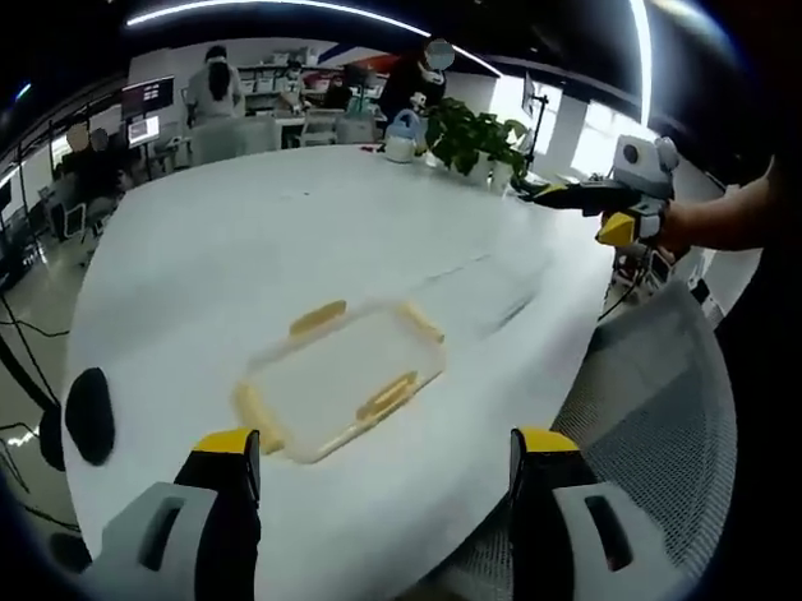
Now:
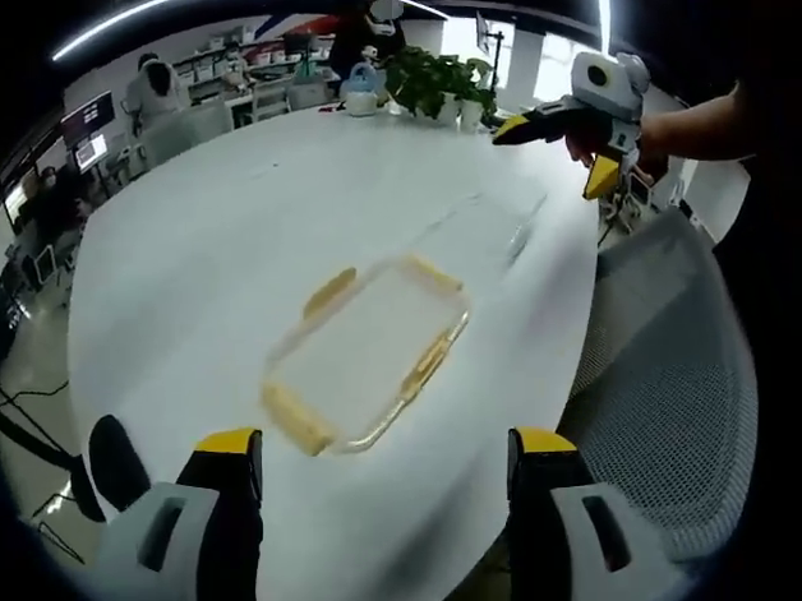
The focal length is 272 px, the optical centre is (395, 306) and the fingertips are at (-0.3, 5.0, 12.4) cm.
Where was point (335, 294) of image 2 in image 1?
[321, 321]
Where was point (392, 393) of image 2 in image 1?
[351, 418]
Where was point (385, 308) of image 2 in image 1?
[366, 343]
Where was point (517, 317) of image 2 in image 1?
[493, 376]
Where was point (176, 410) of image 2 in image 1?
[160, 386]
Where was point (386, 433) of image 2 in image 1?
[336, 452]
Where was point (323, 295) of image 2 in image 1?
[311, 319]
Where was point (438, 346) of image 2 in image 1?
[400, 385]
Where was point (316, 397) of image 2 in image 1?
[281, 406]
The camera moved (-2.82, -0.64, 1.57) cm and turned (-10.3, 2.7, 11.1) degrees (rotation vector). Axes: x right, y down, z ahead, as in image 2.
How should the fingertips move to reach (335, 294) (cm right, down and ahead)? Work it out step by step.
In image 1: (321, 321)
Lens distortion: small
With the camera's turn undone = (321, 321) rotated by (10.3, -2.7, -11.1) degrees = (307, 288)
Shift in x = 307 - 335 = -28 px
Pixels from centre = 307 - 395 = -88 px
Depth = (focal length * move right - pixels from centre * move ahead) / shift = (272 * (-2.82) - (-88) * 1.57) / (-28) = (-767.04 - (-138.16)) / (-28) = -628.88 / (-28) = 22.5 cm
Right of the camera = (x - centre x) * depth / focal length = (335 - 395) * 22.5 / 272 = -5.0 cm
Down from the camera = (y - centre y) * depth / focal length = (294 - 306) * 22.5 / 272 = -1.0 cm
Offset = (right, down, depth) - fingertips = (-5.0, -1.0, 22.5) - (-0.3, 5.0, 12.4) = (-4.7, -6.0, 10.1) cm
Between the fingers? no
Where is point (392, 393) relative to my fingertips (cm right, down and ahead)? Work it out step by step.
In image 1: (351, 418)
Lens distortion: small
With the camera's turn undone = (351, 418) rotated by (10.3, -2.7, -11.1) degrees = (357, 372)
Shift in x = 357 - 392 = -35 px
Pixels from centre = 357 - 395 = -38 px
Depth = (focal length * move right - pixels from centre * move ahead) / shift = (272 * (-2.82) - (-38) * 1.57) / (-35) = (-767.04 - (-59.66)) / (-35) = -707.38 / (-35) = 20.2 cm
Right of the camera ~ -0.2 cm
Down from the camera ~ 6.7 cm
Offset = (right, down, depth) - fingertips = (-0.2, 6.7, 20.2) - (-0.3, 5.0, 12.4) = (0.1, 1.7, 7.8) cm
Between the fingers? no
